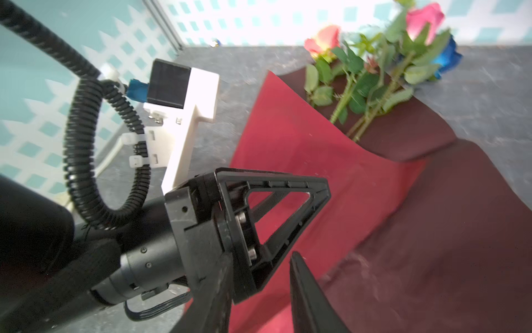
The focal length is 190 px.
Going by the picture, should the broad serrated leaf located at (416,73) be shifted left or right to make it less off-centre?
left

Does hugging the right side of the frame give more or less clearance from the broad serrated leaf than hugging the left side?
less

